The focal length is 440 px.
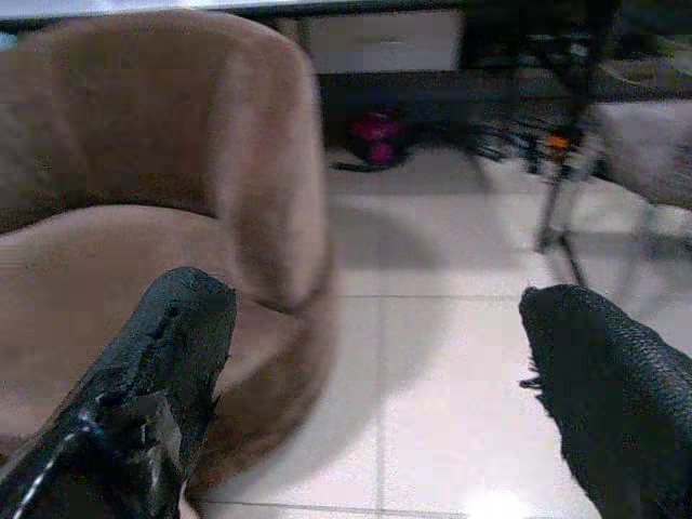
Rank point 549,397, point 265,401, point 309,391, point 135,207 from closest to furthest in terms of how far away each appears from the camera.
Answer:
point 549,397, point 265,401, point 309,391, point 135,207

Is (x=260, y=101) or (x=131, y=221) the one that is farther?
(x=131, y=221)

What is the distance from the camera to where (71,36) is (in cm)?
86.8

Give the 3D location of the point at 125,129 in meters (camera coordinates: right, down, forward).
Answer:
(-0.435, -0.247, 0.859)

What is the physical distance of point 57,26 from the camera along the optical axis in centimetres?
89.1

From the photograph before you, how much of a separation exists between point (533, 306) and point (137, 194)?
952 mm

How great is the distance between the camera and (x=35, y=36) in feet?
2.90

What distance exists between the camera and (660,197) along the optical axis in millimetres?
821

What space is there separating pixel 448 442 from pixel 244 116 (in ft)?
2.30

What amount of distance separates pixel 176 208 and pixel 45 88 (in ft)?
1.11

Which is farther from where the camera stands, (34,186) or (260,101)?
(34,186)

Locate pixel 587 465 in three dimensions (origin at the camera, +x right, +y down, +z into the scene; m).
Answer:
(0.043, 0.037, 0.078)

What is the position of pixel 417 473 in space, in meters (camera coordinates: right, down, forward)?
(0.132, 0.406, 0.816)

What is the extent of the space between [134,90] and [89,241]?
11.85 inches

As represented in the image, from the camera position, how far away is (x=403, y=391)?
951 millimetres

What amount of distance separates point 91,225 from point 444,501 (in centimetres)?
84.9

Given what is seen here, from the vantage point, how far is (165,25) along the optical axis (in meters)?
0.83

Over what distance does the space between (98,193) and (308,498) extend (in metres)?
0.75

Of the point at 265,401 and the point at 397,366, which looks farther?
the point at 397,366

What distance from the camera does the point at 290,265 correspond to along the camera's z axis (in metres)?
0.60

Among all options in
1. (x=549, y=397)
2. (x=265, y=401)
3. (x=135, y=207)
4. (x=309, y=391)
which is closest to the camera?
(x=549, y=397)

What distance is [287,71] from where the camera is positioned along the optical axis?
2.207 feet

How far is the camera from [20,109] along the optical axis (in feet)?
2.81
